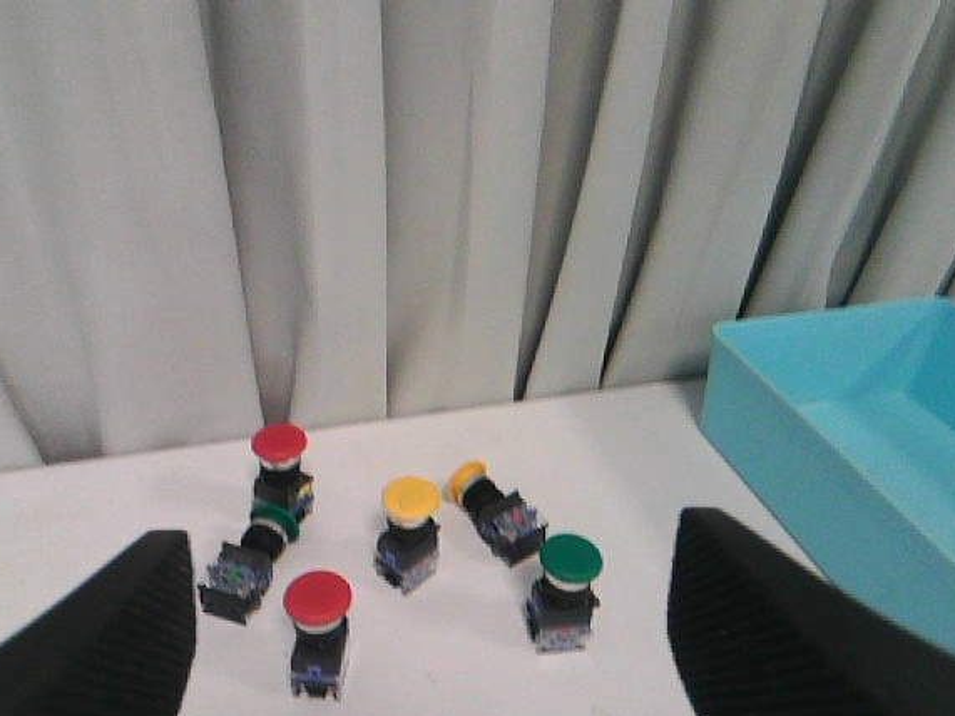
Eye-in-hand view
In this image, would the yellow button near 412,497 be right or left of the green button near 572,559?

left

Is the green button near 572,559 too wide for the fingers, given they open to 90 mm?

no

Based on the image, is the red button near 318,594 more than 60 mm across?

no

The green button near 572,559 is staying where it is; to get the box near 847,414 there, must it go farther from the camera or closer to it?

closer

